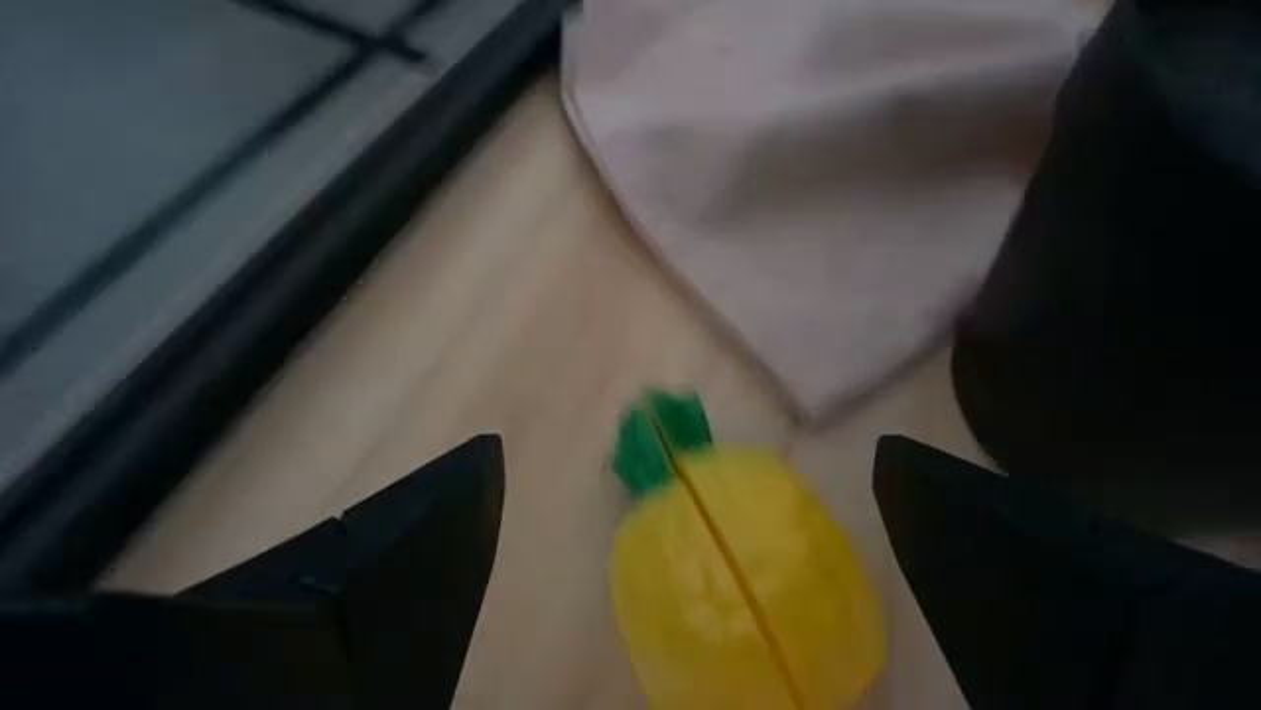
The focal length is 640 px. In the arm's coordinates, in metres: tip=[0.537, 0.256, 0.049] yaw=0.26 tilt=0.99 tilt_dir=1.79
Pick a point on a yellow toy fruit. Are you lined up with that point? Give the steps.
Yellow toy fruit: at (745, 578)
Where the gripper would land, going straight down: (688, 494)
Error right in the picture ~ 0.008 m
Error up in the picture ~ -0.016 m
Picture right, in the arm's axes = (cos(yaw), sin(yaw)) = (cos(0.26), sin(0.26)) = (0.966, 0.257)
Picture up, in the arm's axes = (-sin(yaw), cos(yaw)) = (-0.257, 0.966)
Move = error right * picture right + error up * picture up = 0.008 * (0.966, 0.257) + (-0.016) * (-0.257, 0.966) = (0.012, -0.013) m
Target = tip + move = (0.537, 0.256) + (0.012, -0.013) = (0.549, 0.243) m
Distance to move = sqrt(0.012**2 + (-0.013)**2) = 0.018 m
Lined up (within 0.02 m)? 0.018 < 0.02, so yes
